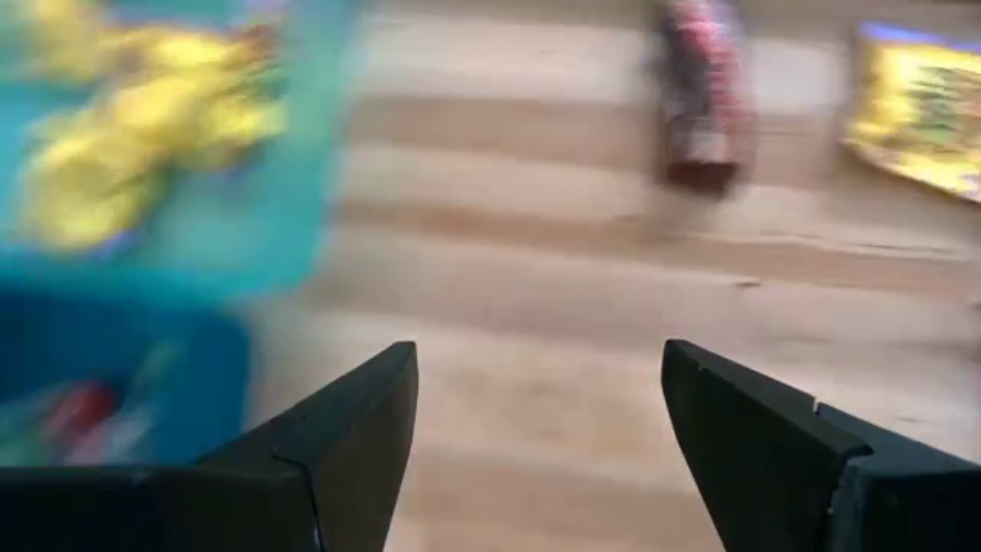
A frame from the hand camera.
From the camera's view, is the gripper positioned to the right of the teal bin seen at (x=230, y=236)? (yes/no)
Yes

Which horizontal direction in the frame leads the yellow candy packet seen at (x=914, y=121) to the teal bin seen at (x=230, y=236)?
Left

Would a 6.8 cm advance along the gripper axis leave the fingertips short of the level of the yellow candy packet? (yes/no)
Yes

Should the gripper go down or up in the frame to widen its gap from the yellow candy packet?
Down

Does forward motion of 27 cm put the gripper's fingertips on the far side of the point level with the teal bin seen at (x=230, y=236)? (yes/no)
Yes

